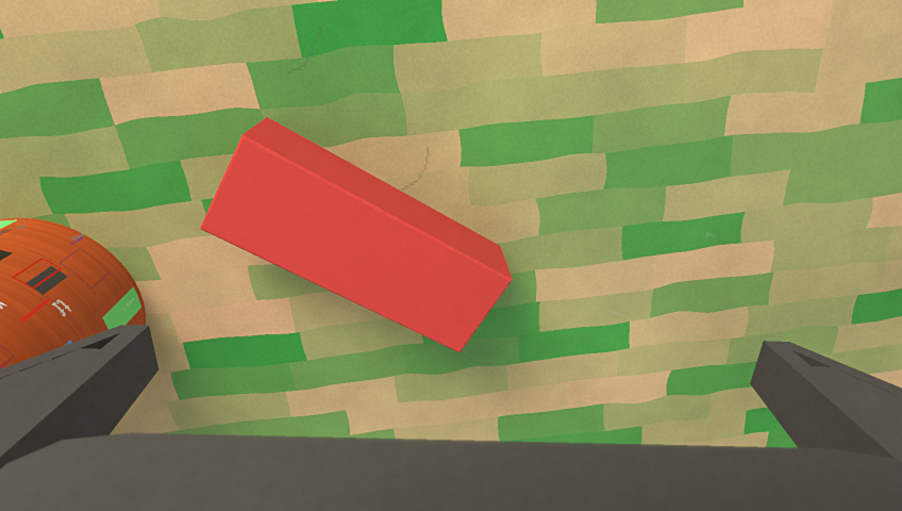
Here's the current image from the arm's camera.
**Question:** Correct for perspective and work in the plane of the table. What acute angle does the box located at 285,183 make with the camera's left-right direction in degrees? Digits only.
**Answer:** 31

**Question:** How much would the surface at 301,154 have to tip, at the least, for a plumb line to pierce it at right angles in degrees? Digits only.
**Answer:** 90

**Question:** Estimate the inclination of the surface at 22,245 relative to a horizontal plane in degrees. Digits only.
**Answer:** 89

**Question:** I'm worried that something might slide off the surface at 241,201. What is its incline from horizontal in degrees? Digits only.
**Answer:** 0

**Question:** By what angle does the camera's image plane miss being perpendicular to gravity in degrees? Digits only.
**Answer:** 25

